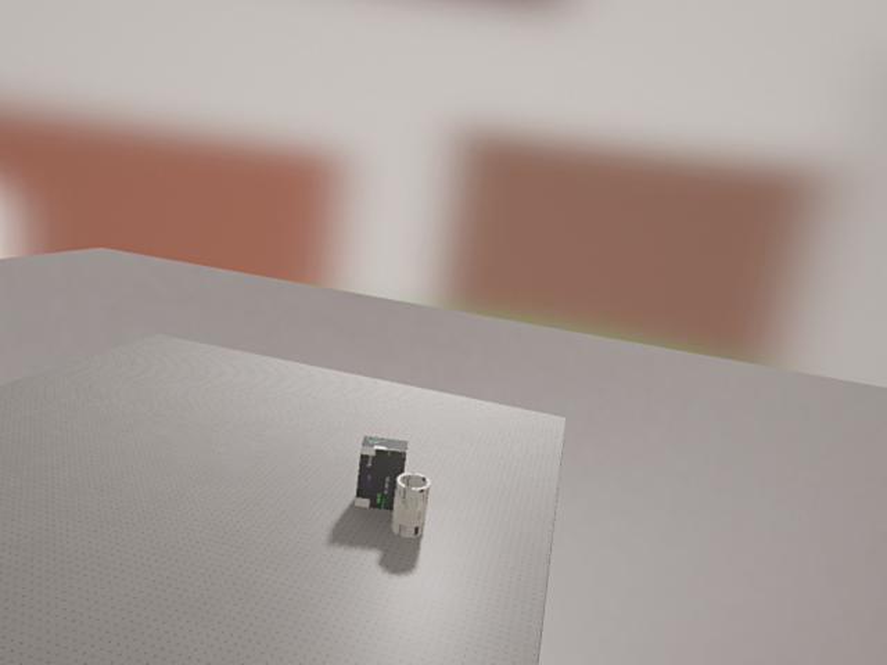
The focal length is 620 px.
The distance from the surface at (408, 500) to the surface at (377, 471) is 89 mm.
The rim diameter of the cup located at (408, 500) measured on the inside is 42 mm.
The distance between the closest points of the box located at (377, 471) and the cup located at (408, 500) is 23 mm.
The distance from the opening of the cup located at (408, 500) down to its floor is 76 mm.
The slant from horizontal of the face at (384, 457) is 89°.
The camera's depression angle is 14°.
